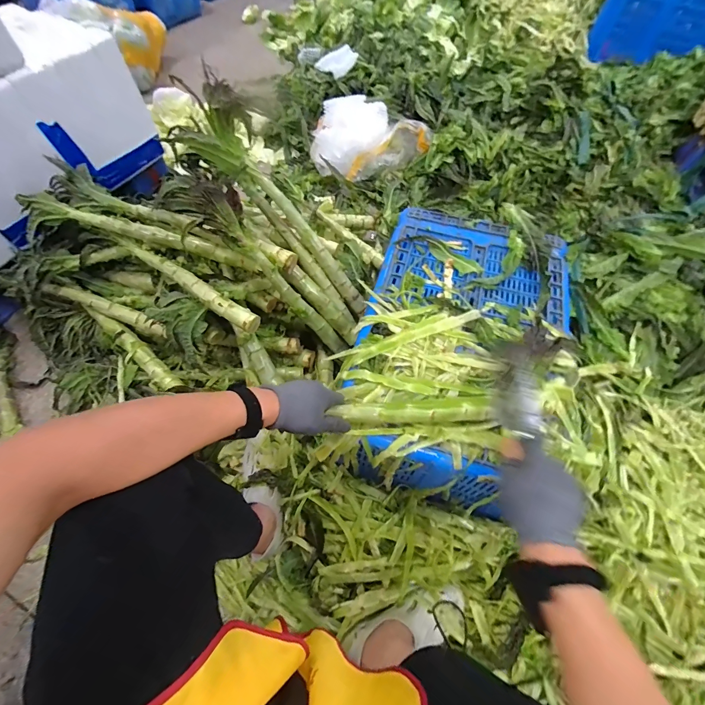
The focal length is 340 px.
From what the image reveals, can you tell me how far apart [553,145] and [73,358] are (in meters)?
1.838

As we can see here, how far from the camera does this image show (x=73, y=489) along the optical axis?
0.898 feet

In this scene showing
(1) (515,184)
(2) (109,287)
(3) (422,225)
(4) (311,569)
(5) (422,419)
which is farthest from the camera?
(1) (515,184)

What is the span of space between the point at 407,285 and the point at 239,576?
70.7cm

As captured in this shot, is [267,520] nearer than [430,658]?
No

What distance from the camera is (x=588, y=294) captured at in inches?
33.15

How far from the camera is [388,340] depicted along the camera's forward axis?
61.3 cm

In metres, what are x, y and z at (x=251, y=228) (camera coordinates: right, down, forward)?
(-0.249, -0.307, 0.828)

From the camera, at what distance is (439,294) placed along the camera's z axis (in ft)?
2.276

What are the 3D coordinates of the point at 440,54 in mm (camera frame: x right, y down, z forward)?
(425, -1433, 1612)

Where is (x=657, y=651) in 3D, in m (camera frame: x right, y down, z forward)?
(0.555, 0.543, 0.610)

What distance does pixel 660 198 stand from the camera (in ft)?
4.088

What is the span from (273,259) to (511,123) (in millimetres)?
1211

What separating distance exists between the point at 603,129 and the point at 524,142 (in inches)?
11.53

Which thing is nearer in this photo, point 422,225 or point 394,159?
point 422,225

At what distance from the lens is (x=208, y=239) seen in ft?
2.682

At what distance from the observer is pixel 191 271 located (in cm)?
83.8

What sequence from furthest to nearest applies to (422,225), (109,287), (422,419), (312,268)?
1. (109,287)
2. (312,268)
3. (422,225)
4. (422,419)

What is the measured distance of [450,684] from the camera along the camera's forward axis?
52.1cm

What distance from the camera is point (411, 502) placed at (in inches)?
26.32

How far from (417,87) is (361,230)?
68.1cm

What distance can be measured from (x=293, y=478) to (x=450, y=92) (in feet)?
5.094

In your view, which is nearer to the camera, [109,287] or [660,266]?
[660,266]
